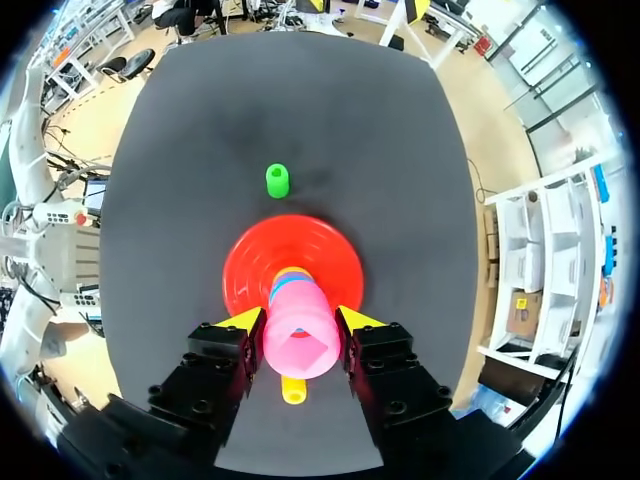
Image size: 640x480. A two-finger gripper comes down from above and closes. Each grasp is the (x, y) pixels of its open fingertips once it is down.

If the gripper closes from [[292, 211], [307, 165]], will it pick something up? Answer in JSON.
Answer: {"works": false, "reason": "slips"}

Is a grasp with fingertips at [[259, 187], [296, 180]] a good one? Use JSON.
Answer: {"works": true}

